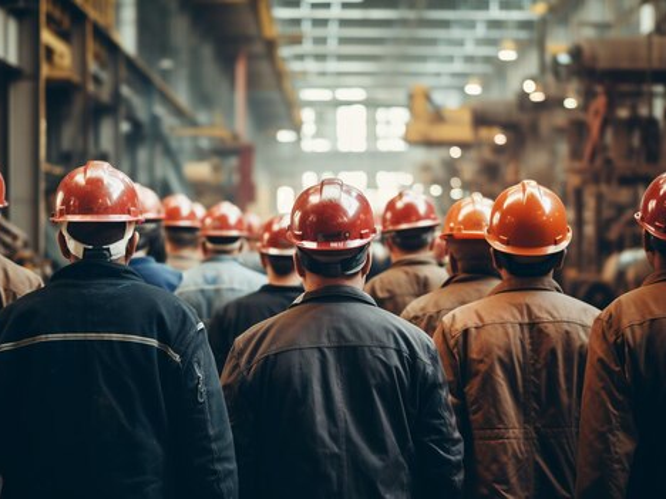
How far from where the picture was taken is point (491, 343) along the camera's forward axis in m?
3.73

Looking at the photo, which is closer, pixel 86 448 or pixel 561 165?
pixel 86 448

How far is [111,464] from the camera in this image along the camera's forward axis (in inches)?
113

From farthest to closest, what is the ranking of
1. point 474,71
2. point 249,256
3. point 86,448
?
point 474,71
point 249,256
point 86,448

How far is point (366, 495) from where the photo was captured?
302 cm

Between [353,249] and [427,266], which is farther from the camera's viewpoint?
[427,266]

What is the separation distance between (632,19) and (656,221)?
24243mm

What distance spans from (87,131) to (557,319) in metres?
12.9

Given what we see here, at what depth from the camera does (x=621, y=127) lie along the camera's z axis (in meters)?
15.0

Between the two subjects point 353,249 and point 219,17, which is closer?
point 353,249

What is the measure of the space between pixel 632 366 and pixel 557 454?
20.1 inches

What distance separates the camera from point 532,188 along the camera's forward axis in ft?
13.2

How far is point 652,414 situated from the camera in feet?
11.2

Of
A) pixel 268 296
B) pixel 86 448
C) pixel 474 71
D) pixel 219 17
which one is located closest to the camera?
pixel 86 448

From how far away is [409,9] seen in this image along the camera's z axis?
1388 inches

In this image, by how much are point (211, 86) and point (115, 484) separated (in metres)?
28.2

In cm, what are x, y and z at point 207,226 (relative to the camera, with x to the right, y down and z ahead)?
(-95, -17, 720)

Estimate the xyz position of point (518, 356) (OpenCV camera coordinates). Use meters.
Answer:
(0.72, 0.42, 3.73)

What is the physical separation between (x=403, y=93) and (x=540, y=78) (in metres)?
27.6

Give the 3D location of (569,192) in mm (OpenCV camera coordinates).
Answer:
(4110, -988, 16630)

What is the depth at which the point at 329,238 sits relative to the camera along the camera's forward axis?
330cm

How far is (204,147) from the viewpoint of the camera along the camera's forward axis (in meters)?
27.5

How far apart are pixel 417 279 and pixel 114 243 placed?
2933mm
